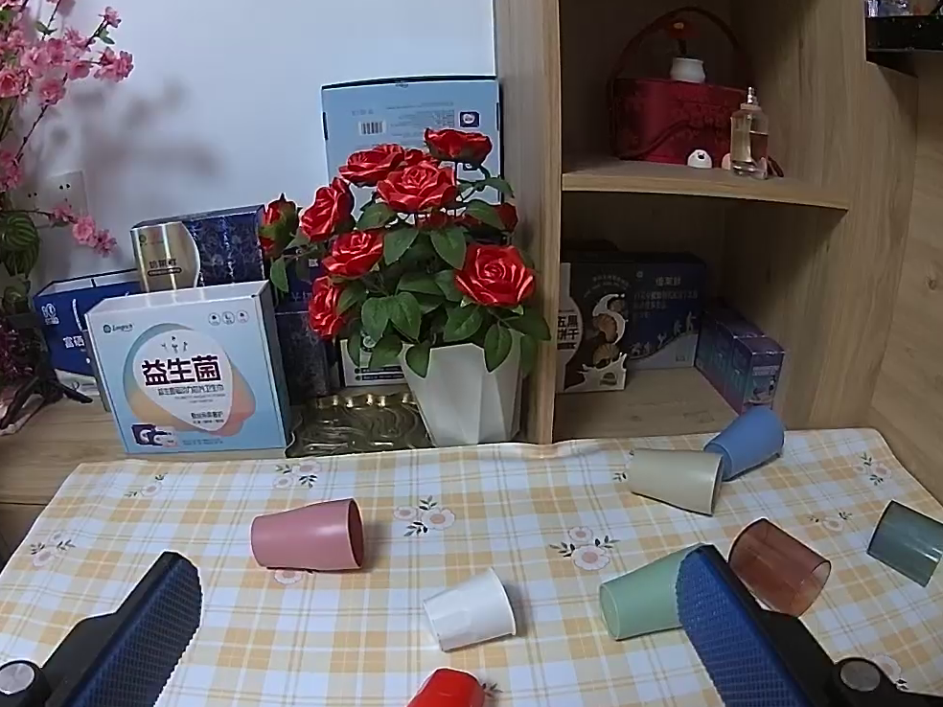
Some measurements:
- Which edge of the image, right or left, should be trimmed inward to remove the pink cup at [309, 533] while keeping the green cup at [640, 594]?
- left
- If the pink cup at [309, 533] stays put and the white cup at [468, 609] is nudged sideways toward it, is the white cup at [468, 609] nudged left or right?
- left
